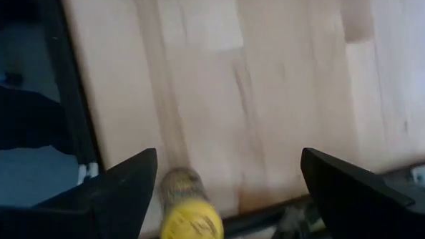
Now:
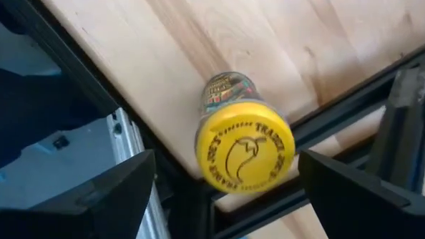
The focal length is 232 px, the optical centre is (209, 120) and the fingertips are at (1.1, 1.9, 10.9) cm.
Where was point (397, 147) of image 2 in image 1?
out of view
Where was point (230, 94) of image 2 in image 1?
[191, 189]
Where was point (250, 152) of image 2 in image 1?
[198, 235]
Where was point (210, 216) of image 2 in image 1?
out of view
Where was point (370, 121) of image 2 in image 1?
[266, 234]
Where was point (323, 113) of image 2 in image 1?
[240, 219]
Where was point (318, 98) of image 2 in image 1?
[239, 206]
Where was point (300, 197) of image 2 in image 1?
out of view
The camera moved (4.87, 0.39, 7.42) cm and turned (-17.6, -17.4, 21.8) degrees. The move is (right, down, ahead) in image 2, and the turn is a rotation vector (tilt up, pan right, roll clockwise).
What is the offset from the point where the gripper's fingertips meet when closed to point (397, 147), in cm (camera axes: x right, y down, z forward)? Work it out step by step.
In image 1: out of view, so can't triangulate
Depth by eye ≈ 13.1 cm
Right of the camera ≈ 10.8 cm
Down from the camera ≈ 1.6 cm
Offset = (right, down, depth) - fingertips = (10.8, 1.6, 13.1) - (1.1, 1.9, 10.9) = (9.7, -0.3, 2.2) cm
Between the fingers? no
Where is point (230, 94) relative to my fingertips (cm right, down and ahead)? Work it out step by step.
In image 1: (191, 189)
Lens distortion: small
Corrected for the turn = (191, 189) rotated by (17.6, 17.4, -21.8) degrees = (274, 106)
Disparity in x = 274 - 230 = 44 px
Pixels from centre = 274 - 209 = 65 px
Depth = (focal length × move right - pixels from centre × move ahead) / disparity = (232 × 4.87 - 65 × 7.42) / 44 = (1129.84 - 482.3) / 44 = 647.54 / 44 = 14.7 cm
Right of the camera = (x - centre x) × depth / focal length = (230 - 209) × 14.7 / 232 = 1.3 cm
Down from the camera = (y - centre y) × depth / focal length = (94 - 120) × 14.7 / 232 = -1.6 cm
Offset = (right, down, depth) - fingertips = (1.3, -1.6, 14.7) - (1.1, 1.9, 10.9) = (0.2, -3.5, 3.8) cm
Between the fingers? no
